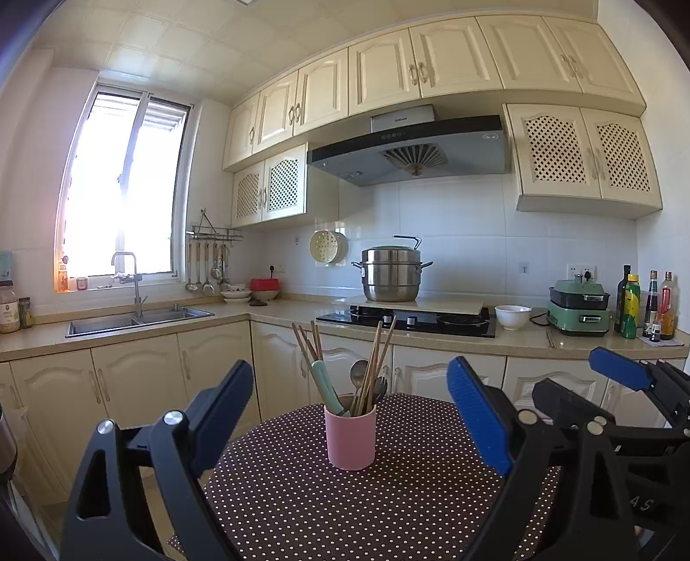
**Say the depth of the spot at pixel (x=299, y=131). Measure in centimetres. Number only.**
133.4

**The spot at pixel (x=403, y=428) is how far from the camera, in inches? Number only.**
18.9

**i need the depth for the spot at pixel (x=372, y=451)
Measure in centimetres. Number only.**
37.8

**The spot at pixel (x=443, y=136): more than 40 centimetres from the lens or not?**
Yes.

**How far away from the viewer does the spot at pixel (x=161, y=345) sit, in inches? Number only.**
37.5

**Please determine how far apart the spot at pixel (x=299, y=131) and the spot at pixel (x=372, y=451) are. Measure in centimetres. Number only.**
150.1

